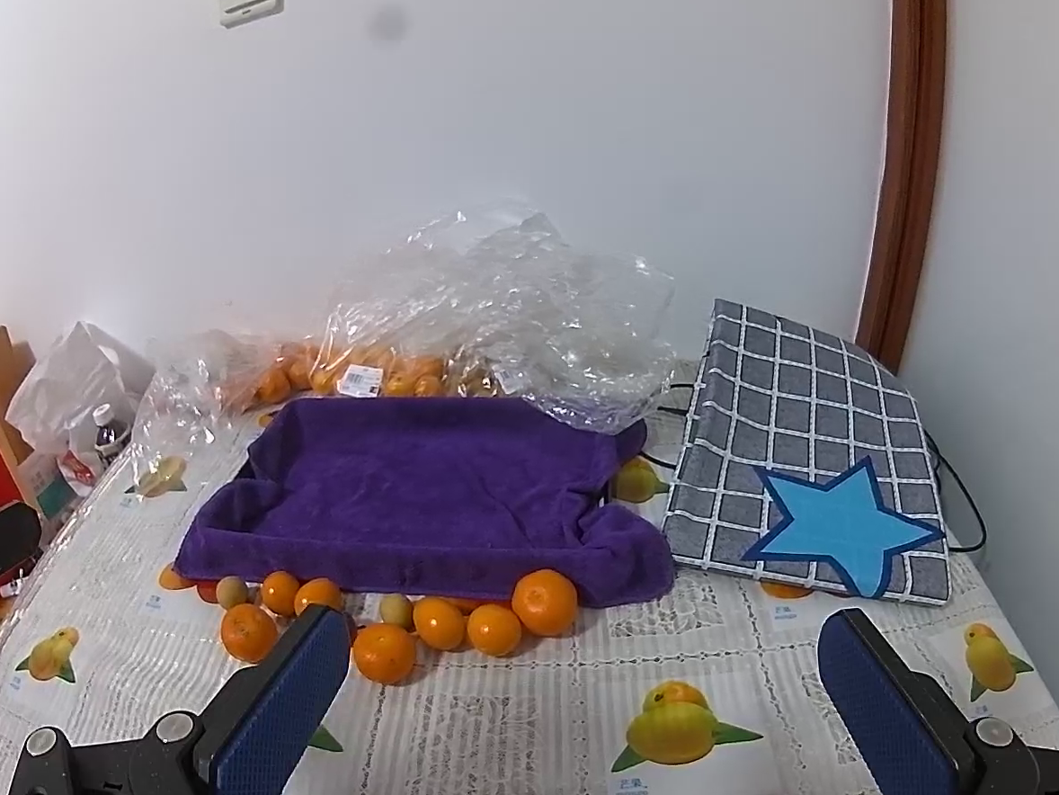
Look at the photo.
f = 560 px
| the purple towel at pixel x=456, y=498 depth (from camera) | 0.456m. |
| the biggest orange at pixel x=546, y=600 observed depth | 0.340m. |
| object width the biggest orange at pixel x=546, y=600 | 0.040m. |
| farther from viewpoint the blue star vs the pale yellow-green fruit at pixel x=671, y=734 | The blue star. |
